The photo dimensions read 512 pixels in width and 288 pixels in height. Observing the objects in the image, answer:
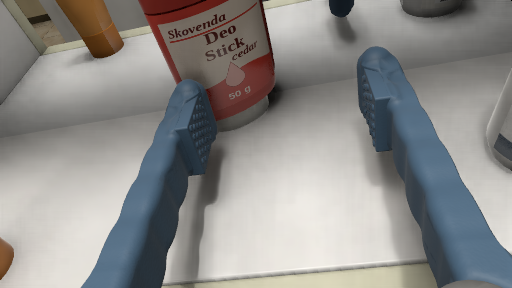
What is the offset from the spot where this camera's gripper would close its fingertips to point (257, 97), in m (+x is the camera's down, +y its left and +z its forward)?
(-0.003, 0.012, 0.031)

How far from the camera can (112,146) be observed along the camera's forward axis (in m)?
0.228

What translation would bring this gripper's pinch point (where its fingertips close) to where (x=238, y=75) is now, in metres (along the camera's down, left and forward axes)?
(-0.013, 0.022, 0.014)

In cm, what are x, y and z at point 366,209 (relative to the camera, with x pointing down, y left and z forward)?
(2.9, -4.8, 15.9)

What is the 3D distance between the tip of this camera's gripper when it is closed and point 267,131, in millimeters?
36

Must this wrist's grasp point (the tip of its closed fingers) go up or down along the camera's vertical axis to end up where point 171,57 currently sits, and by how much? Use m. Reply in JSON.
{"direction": "up", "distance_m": 0.019}

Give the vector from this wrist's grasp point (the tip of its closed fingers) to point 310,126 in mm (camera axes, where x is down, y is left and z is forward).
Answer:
(13, -18, 28)

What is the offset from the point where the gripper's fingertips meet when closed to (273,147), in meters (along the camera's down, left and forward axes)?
(0.025, 0.003, 0.022)

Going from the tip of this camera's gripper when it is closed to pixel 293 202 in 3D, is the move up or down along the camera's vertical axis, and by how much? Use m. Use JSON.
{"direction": "down", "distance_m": 0.050}

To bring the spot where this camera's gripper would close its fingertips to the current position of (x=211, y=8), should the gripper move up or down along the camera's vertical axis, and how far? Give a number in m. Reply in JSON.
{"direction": "up", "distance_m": 0.038}

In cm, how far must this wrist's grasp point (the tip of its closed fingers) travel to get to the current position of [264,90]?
3.4

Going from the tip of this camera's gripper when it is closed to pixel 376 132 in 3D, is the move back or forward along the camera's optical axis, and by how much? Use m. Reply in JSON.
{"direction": "back", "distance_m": 0.035}

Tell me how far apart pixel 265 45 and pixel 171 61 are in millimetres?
51

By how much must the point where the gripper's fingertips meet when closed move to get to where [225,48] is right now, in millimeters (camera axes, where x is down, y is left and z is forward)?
(-24, 28, 2)

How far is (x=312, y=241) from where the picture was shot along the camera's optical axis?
154 millimetres

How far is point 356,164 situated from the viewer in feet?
0.581

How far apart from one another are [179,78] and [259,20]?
0.050 m

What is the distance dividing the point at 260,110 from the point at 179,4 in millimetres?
81

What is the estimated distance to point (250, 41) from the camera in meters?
0.183

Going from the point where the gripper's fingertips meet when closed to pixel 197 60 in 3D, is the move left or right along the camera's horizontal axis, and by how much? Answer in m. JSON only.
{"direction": "left", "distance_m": 0.041}
